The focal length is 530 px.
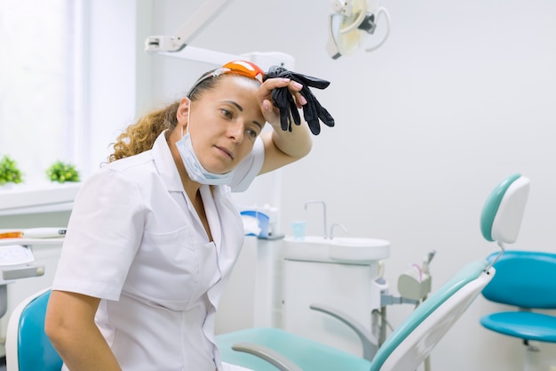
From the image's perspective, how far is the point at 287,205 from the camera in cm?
323

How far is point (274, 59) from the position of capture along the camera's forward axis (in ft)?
7.97

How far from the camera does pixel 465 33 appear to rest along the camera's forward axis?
2773mm

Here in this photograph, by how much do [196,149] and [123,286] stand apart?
0.99ft

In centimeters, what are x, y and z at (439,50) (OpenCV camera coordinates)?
(87, -73, 284)

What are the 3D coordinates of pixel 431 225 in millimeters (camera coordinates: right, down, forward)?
(833, 217, 2855)

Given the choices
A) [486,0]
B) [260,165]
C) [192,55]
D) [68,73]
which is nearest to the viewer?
[260,165]

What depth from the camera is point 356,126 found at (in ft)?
9.96

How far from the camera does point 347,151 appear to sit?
120 inches

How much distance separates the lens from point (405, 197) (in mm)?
2910

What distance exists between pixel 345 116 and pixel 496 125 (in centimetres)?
83

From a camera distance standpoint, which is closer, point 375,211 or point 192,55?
point 192,55

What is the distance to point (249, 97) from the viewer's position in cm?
108

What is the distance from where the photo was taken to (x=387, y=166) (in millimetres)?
2953

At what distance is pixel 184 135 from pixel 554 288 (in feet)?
7.03

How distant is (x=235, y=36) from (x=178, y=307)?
2628 millimetres

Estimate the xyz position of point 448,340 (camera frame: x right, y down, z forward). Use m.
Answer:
(0.92, 0.84, 2.85)

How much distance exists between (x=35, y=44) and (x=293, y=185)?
1.78m

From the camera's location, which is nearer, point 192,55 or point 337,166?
point 192,55

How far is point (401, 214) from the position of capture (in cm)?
292

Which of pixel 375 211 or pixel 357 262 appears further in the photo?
pixel 375 211

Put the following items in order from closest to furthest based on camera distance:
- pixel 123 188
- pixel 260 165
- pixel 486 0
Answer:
pixel 123 188 → pixel 260 165 → pixel 486 0
